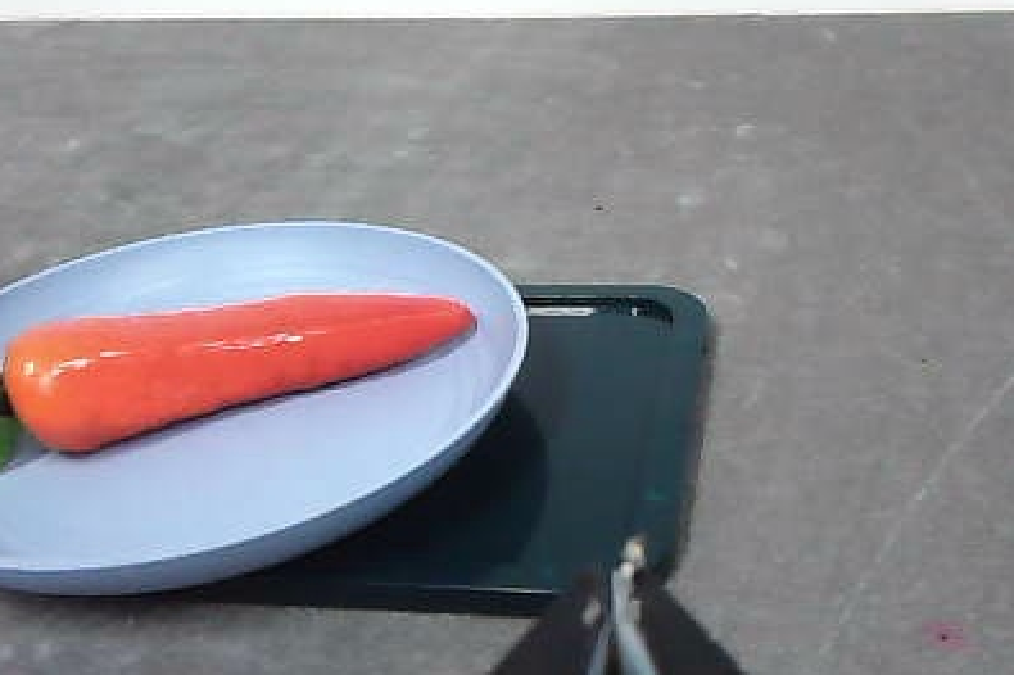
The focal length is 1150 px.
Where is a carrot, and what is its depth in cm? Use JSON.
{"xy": [93, 383], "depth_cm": 33.6}
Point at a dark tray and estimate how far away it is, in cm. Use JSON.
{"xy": [584, 465], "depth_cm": 34.7}
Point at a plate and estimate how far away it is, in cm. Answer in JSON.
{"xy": [237, 491], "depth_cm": 33.6}
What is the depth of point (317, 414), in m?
0.367
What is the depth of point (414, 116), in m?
0.620
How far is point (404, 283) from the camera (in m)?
0.417
